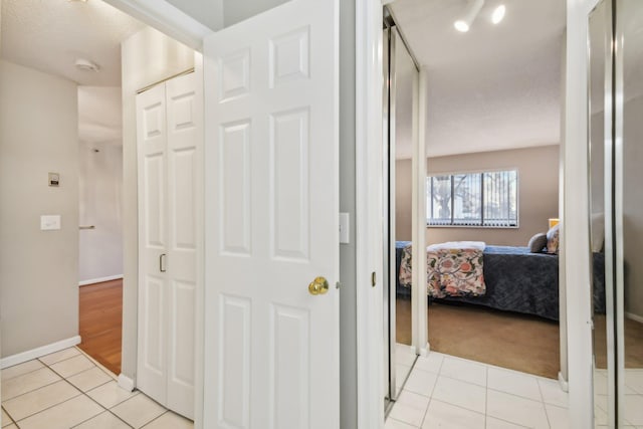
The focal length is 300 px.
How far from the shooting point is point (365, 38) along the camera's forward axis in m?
1.19

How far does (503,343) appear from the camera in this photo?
8.89ft

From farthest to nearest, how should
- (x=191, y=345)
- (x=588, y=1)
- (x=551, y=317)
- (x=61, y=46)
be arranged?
(x=551, y=317) > (x=61, y=46) > (x=191, y=345) > (x=588, y=1)

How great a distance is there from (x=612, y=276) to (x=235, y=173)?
4.88 feet

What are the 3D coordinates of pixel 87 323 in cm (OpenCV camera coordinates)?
(-253, 117, 325)

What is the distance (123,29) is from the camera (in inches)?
77.7

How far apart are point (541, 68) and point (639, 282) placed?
2498 millimetres

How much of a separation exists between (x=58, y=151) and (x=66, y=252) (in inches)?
36.2

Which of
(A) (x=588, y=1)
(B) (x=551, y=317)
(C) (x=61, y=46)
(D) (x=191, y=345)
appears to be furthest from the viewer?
(B) (x=551, y=317)

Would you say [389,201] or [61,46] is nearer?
[389,201]

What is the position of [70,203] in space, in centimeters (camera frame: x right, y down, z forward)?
(-231, -10, 277)

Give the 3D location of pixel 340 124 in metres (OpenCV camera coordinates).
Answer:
(0.08, -0.37, 1.24)

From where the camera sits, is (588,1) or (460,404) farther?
(460,404)

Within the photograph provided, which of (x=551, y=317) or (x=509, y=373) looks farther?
(x=551, y=317)

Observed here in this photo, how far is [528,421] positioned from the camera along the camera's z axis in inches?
67.7

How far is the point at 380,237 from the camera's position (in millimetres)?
1250

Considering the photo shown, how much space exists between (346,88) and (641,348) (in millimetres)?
1372

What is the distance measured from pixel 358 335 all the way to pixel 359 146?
750mm

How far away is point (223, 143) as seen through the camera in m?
1.40

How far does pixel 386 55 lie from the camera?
1791 millimetres

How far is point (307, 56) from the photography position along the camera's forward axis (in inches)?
45.9

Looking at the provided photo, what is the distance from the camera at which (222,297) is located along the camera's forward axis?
1418 mm

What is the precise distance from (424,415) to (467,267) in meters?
2.13
